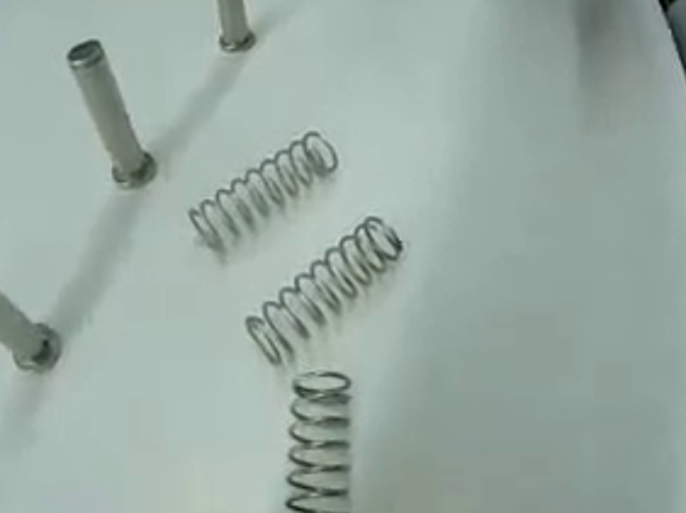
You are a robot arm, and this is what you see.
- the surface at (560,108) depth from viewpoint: 21 cm
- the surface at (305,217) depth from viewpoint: 17 cm
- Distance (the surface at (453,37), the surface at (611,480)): 21 cm
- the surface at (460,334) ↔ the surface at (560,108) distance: 13 cm
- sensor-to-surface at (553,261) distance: 17 cm
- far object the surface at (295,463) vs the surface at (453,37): The surface at (453,37)
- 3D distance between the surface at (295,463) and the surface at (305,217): 8 cm
